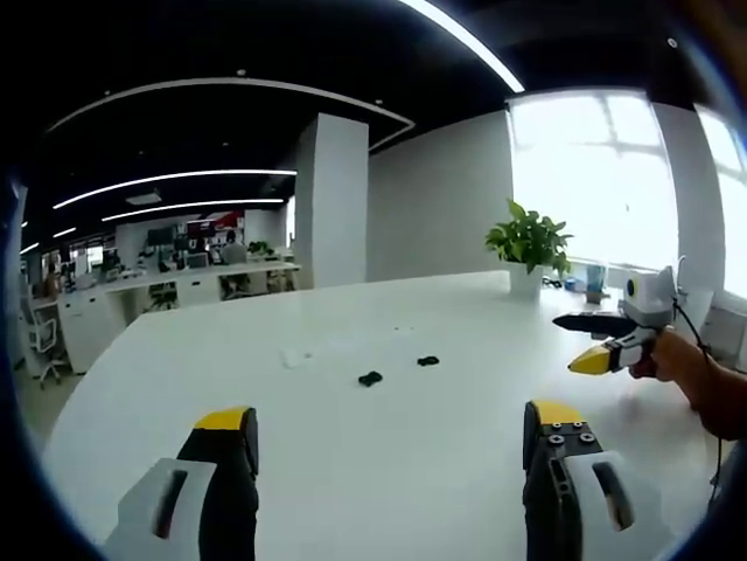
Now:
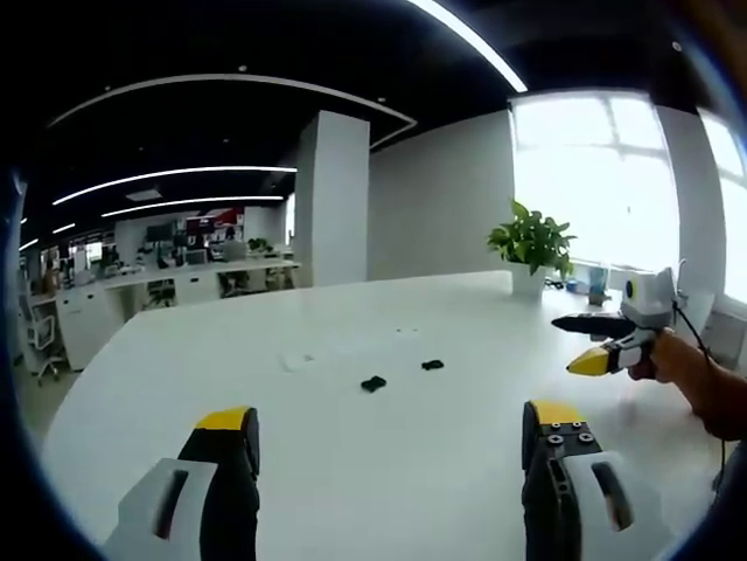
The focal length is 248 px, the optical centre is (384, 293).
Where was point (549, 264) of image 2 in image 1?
[546, 263]
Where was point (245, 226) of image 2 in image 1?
[246, 229]
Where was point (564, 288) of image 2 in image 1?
[562, 286]
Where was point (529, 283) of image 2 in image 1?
[526, 282]
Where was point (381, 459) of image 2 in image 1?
[375, 449]
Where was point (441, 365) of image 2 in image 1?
[437, 361]
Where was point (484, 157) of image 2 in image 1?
[483, 157]
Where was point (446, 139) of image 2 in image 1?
[444, 141]
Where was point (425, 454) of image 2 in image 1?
[418, 444]
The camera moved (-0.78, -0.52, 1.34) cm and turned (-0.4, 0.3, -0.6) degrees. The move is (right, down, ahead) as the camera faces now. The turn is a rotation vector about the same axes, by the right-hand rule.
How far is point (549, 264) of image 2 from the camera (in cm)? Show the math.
Same point in image 1: (546, 263)
Lens distortion: too large to triangulate
Depth ≈ 76.0 cm
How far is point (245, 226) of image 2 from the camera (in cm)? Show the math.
Same point in image 1: (246, 229)
Lens distortion: too large to triangulate
Depth ≈ 441.0 cm
